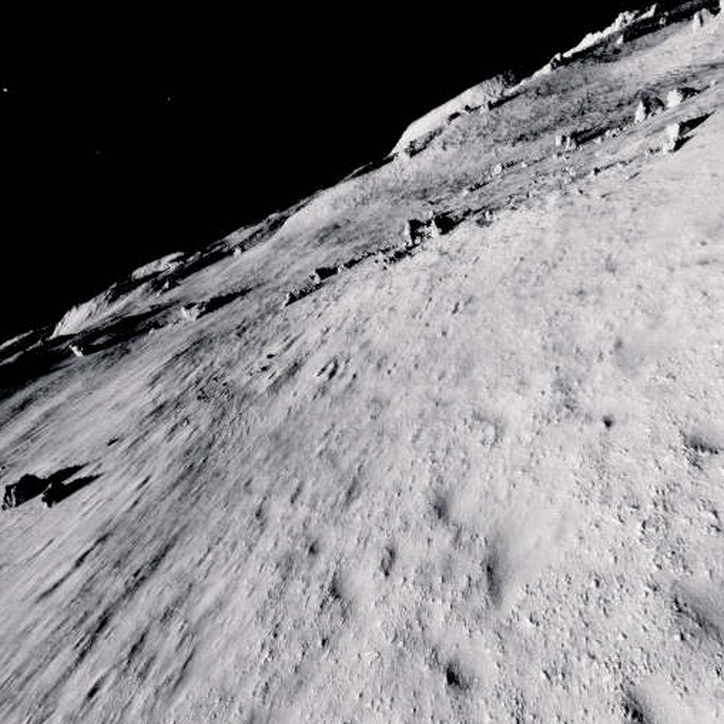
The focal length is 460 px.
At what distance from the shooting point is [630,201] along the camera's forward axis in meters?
12.7

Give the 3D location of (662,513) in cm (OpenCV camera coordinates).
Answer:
(357, 180, 528)

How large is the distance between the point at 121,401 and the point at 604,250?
40.2m

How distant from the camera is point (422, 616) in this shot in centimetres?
632

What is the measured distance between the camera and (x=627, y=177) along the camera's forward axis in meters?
14.4

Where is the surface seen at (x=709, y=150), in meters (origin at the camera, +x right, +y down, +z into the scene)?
(9.73, -5.94, 11.93)

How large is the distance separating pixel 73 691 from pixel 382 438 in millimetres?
7762

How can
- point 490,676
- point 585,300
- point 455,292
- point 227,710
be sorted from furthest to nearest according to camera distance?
point 455,292, point 585,300, point 227,710, point 490,676

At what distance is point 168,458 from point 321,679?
1464cm

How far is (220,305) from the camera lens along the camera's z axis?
73791 millimetres

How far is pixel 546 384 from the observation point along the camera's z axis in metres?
8.62

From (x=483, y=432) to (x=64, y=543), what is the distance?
15.9 metres

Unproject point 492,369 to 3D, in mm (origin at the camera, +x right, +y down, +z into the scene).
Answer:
(3039, 166, 10387)

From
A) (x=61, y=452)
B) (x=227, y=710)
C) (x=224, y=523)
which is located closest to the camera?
(x=227, y=710)

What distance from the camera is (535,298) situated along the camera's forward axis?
38.8ft

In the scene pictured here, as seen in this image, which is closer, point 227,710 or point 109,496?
point 227,710

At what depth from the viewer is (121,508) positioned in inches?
670

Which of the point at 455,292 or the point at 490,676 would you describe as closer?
the point at 490,676

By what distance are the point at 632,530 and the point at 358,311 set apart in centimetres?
1894

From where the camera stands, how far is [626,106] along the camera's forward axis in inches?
2041

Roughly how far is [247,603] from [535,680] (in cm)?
570

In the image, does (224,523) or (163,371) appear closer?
(224,523)

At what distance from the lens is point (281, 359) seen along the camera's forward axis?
23.7 metres
